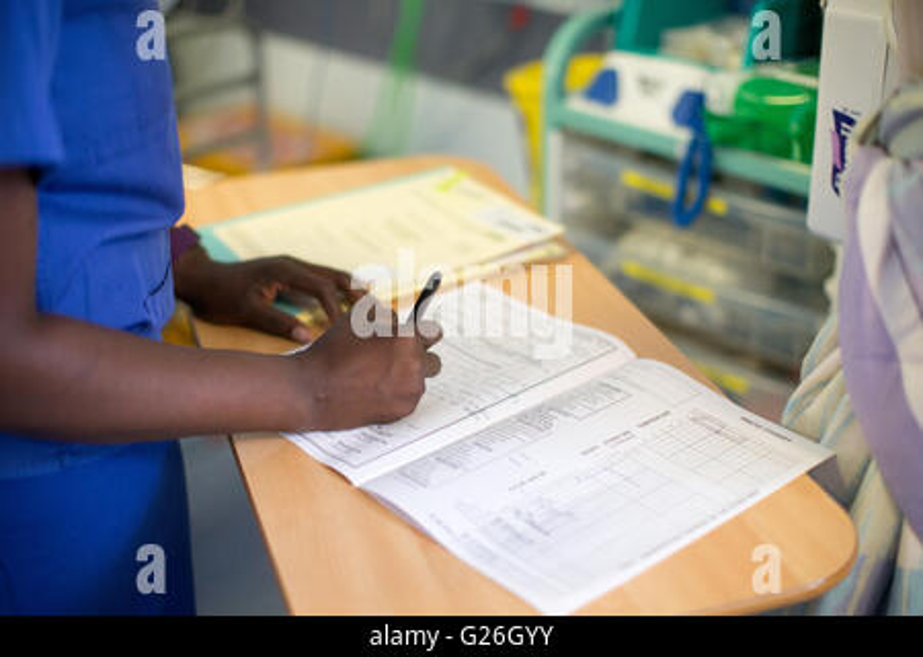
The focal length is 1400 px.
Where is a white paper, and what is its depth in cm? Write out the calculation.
Pixel: (560, 452)
Opposite edges: (290, 436), (823, 460)
Size in the image = sqrt((823 - 290)^2 + (460 - 436)^2) = 534 px
Physical size: about 37.1 cm
Depth = focal length * physical size / size in the image = 1400 * 37.1 / 534 = 97.3 cm
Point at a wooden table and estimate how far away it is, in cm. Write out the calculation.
Pixel: (415, 565)
Opposite edges: (199, 337), (821, 590)
Size in the image = sqrt((821 - 199)^2 + (590 - 337)^2) = 671 px
Physical size: about 43.6 cm
Depth = focal length * physical size / size in the image = 1400 * 43.6 / 671 = 91.0 cm
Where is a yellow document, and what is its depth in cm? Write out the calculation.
Pixel: (392, 228)
Opposite edges: (216, 237), (556, 224)
Size in the image = sqrt((556 - 216)^2 + (237 - 224)^2) = 340 px
Physical size: about 31.7 cm
Depth = focal length * physical size / size in the image = 1400 * 31.7 / 340 = 130.5 cm
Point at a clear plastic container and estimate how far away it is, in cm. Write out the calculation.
Pixel: (718, 224)
Opposite edges: (565, 171), (833, 255)
Size in the image = sqrt((833 - 565)^2 + (255 - 171)^2) = 281 px
Physical size: about 36.4 cm
Depth = focal length * physical size / size in the image = 1400 * 36.4 / 281 = 181.4 cm
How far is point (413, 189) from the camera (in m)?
1.404
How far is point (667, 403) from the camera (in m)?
1.029
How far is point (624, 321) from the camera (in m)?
1.157
